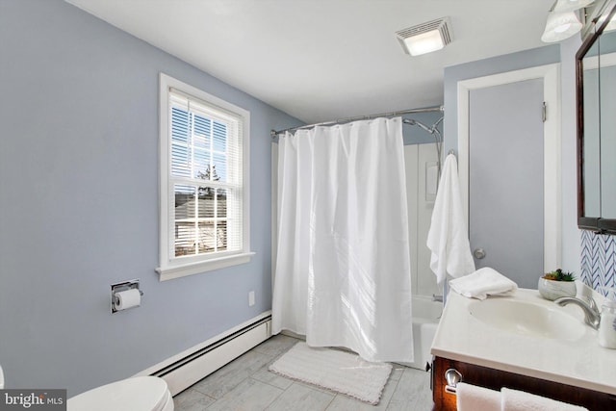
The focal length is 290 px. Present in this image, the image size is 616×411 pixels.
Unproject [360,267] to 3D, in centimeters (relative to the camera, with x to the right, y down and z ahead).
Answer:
(43, 51, 240)

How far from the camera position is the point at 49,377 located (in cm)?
141

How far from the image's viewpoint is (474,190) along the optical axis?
199 centimetres

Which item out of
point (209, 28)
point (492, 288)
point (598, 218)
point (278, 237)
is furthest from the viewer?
point (278, 237)

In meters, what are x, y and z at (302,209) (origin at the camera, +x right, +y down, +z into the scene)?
(-0.05, 0.04, 2.72)

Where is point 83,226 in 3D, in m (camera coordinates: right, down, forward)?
(-1.19, 0.11, 1.54)

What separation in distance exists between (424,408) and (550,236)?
1314 millimetres

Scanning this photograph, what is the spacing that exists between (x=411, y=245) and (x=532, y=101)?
1753 mm

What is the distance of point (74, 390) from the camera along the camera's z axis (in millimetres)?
1488

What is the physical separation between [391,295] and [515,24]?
192 cm

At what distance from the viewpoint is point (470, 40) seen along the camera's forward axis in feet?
5.90

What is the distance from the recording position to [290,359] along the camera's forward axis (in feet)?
7.92

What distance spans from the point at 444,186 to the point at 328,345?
1.63 metres

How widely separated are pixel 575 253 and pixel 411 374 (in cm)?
137

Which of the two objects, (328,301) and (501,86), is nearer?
(501,86)

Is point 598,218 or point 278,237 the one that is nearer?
point 598,218

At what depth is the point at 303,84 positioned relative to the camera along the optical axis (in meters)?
2.44

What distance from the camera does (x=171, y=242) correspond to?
1982mm

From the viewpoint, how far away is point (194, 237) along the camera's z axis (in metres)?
2.18

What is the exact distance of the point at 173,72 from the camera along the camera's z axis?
2.00 metres

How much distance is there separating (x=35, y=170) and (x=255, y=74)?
1.51 metres

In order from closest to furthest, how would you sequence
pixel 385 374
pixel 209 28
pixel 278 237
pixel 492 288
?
1. pixel 492 288
2. pixel 209 28
3. pixel 385 374
4. pixel 278 237

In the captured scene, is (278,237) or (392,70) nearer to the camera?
(392,70)
